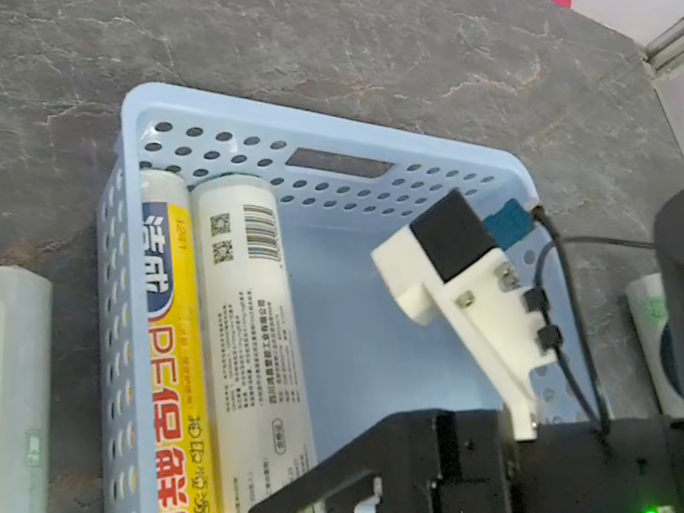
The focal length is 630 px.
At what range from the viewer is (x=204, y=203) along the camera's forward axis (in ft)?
1.017

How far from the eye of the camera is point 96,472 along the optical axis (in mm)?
277

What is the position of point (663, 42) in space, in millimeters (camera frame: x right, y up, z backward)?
(428, 272, -864)

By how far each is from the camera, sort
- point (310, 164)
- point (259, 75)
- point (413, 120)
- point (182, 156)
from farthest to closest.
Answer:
1. point (413, 120)
2. point (259, 75)
3. point (310, 164)
4. point (182, 156)

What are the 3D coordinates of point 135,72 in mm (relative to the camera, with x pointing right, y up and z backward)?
(-125, 103, -364)

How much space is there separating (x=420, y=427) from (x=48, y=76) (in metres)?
0.265

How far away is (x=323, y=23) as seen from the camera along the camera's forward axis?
1.579ft

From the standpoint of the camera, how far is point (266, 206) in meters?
0.319

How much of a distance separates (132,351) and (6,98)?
0.173 m

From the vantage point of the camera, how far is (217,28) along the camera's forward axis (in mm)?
416

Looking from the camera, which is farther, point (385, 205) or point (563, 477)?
point (385, 205)

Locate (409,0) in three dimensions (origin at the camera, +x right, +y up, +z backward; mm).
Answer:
(59, 218, -563)

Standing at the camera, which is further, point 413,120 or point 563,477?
point 413,120

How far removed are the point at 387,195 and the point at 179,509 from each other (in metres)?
0.206

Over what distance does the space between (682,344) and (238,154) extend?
8.26 inches

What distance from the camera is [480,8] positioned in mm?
628

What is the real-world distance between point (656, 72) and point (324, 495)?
844mm

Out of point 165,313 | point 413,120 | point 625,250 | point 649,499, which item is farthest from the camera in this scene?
point 625,250

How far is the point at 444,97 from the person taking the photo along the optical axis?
0.533 m

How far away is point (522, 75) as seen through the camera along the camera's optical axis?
621 millimetres

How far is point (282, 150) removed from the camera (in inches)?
12.46

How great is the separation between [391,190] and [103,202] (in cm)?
16.8
